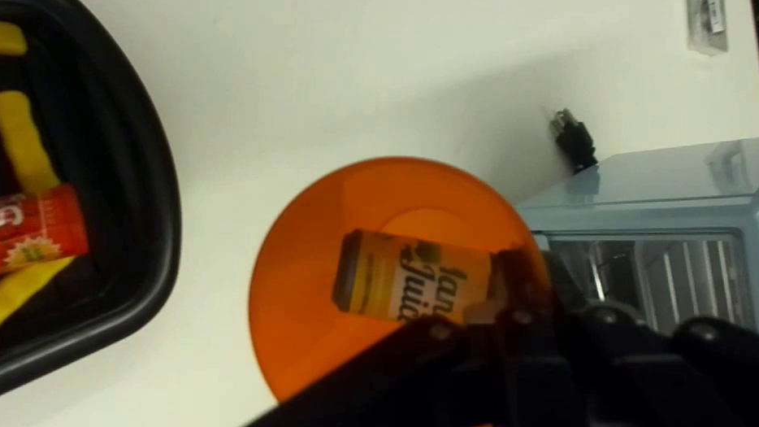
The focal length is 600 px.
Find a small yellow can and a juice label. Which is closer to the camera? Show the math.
Small yellow can: pixel (405, 276), depth ≈ 16.6 cm
Juice label: pixel (15, 218), depth ≈ 22.8 cm
Depths: 16.6 < 22.8
Closer to the camera: small yellow can
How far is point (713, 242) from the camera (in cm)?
34.6
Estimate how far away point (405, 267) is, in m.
0.166
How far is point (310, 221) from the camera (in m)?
0.174
